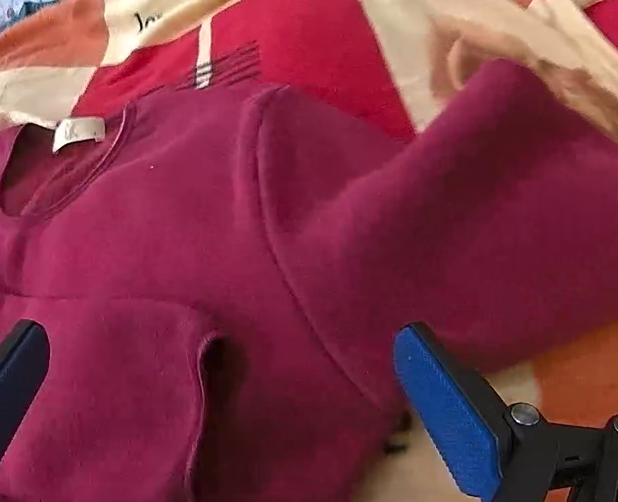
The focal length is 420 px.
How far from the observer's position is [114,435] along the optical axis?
130mm

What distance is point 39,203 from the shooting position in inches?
8.33

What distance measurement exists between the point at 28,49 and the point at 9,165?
228 millimetres

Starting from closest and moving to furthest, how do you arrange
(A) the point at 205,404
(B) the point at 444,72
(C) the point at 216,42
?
1. (A) the point at 205,404
2. (B) the point at 444,72
3. (C) the point at 216,42

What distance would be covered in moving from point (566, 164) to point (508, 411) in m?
0.147

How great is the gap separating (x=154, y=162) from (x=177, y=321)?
0.099 m

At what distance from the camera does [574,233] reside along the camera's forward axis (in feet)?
0.490

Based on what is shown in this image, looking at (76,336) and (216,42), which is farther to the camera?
(216,42)

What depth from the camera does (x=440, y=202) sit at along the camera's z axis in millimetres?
149

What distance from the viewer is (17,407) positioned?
77 mm

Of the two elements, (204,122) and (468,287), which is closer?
(468,287)

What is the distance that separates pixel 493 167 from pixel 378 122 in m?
0.086

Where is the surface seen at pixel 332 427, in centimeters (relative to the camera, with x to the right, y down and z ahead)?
(0.9, 5.6, 12.4)

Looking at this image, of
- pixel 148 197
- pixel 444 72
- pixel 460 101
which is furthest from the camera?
pixel 444 72

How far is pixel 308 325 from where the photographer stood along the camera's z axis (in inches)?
5.42

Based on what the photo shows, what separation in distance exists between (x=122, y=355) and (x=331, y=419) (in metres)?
0.081

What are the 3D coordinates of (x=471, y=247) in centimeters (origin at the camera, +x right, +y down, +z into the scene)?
(6.0, 0.0, 14.6)

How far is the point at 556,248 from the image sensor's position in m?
0.146

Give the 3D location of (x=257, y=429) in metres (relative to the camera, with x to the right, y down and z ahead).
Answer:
(-0.015, 0.059, 0.129)

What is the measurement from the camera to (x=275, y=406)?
0.425 ft

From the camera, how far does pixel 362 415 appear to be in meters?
0.123

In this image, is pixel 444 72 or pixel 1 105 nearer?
pixel 444 72

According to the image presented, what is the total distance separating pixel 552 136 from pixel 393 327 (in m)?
0.132
